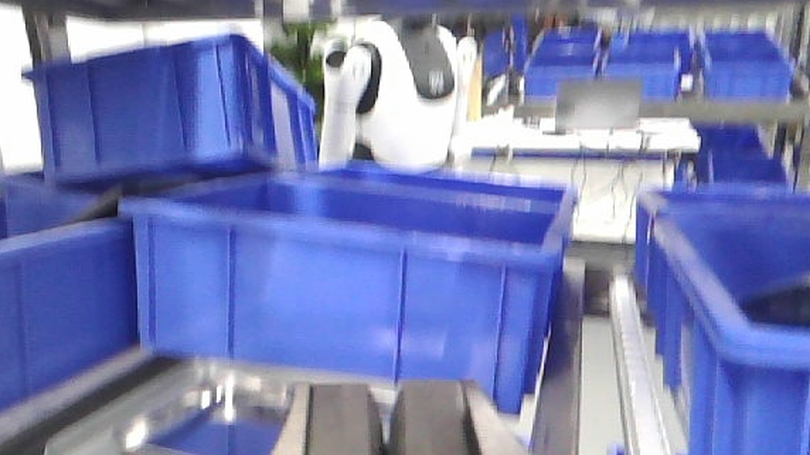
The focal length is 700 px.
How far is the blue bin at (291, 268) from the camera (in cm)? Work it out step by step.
Physical size ≈ 45.3 cm
Edge pixels: (134, 250), (553, 299)
Size in pixels = √((553 - 134)² + (299 - 250)²) = 422 px
Depth = focal length · physical size / size in pixels = 700 · 45.3 / 422 = 75.1 cm
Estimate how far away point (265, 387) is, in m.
0.713
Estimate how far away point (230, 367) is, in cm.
75.6
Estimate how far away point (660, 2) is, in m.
1.028
